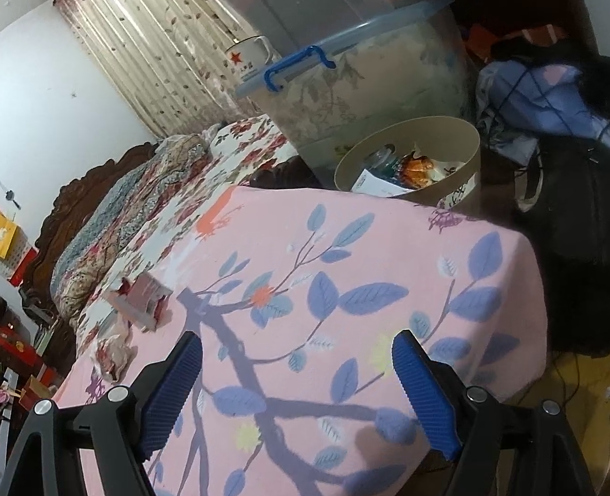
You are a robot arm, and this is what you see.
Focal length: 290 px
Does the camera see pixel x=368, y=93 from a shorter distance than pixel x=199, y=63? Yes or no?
Yes
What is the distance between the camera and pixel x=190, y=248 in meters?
~0.530 meters
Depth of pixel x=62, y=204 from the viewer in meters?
~1.730 meters
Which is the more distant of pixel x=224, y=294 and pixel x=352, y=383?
Pixel x=224, y=294
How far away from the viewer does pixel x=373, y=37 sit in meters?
~0.367 meters
